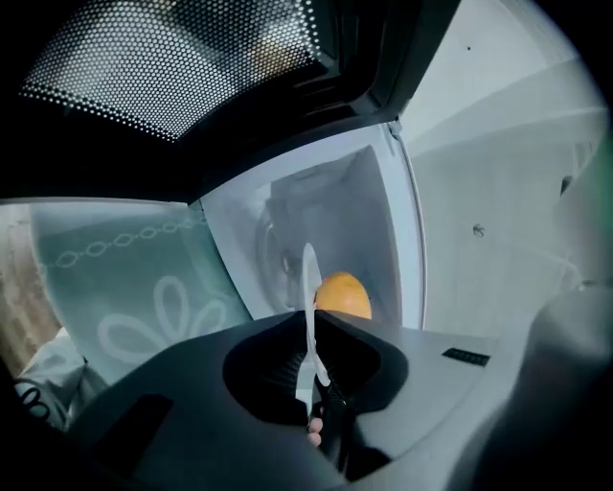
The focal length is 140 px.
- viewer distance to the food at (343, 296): 12.3 cm
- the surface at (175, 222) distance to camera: 11.6 cm
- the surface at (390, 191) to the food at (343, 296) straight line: 10.6 cm
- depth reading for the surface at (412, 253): 13.0 cm
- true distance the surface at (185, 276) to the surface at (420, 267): 24.2 cm
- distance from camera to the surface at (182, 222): 12.4 cm
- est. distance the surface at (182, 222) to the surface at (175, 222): 0.8 cm
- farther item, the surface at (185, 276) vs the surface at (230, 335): the surface at (185, 276)
